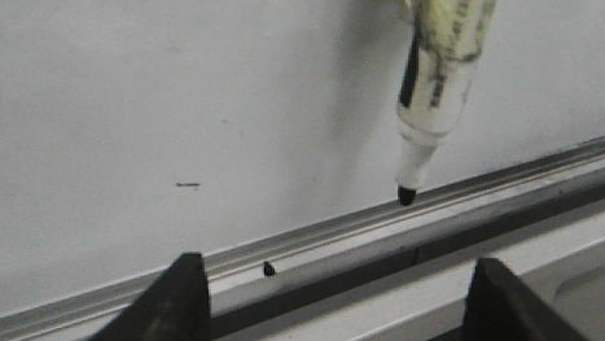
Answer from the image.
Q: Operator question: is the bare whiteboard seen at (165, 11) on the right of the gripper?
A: No.
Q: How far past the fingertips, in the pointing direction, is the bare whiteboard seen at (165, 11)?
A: Around 2.3 cm forward.
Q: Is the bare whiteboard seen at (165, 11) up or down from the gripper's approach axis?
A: Go up.
